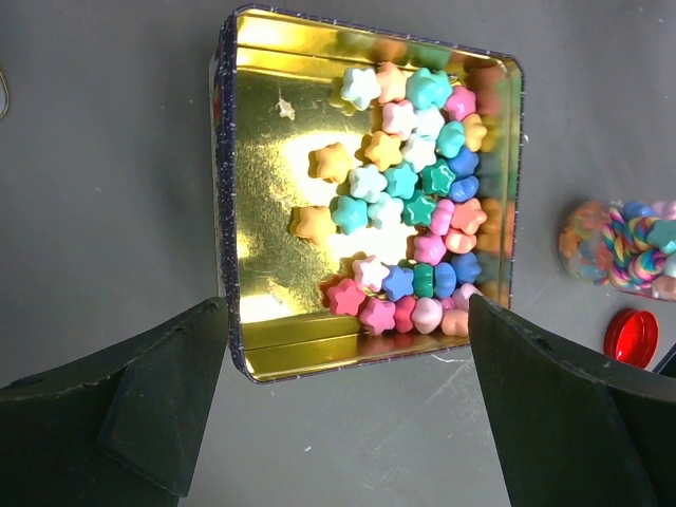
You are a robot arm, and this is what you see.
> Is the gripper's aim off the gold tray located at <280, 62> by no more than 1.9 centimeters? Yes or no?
no
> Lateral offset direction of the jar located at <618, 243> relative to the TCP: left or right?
Right, judging by the image.
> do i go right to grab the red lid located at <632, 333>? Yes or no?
yes
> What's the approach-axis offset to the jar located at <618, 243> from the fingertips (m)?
Still 0.116 meters.
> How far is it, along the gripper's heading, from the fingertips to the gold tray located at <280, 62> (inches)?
The gold tray located at <280, 62> is 5.7 inches ahead.
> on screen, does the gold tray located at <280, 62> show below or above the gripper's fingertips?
In the photo, the gold tray located at <280, 62> is above the gripper's fingertips.
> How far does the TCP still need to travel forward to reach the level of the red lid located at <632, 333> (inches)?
Estimated 4.7 inches.
